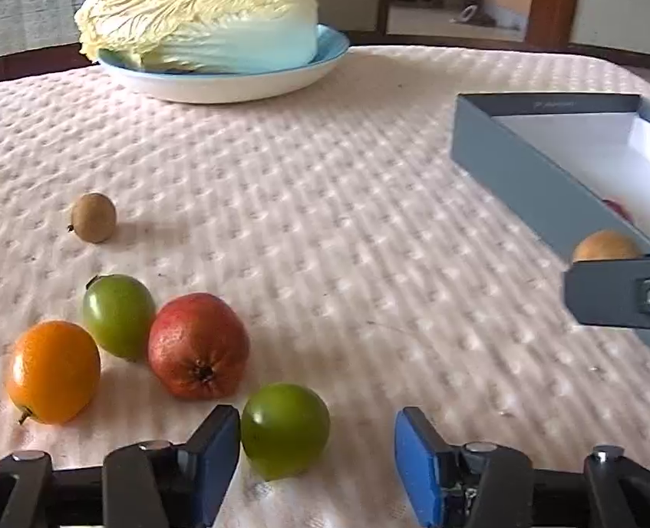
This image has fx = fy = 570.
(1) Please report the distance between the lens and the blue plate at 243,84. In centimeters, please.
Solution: Around 37.9 cm.
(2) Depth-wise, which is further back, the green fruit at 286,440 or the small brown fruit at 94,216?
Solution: The small brown fruit is the more distant one.
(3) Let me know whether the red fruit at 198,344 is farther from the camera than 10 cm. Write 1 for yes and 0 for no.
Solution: 1
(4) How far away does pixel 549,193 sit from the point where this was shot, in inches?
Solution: It's roughly 10.4 in from the lens.
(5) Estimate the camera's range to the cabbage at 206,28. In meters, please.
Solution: Roughly 0.398 m from the viewpoint.
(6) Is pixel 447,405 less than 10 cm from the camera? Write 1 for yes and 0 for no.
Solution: 0
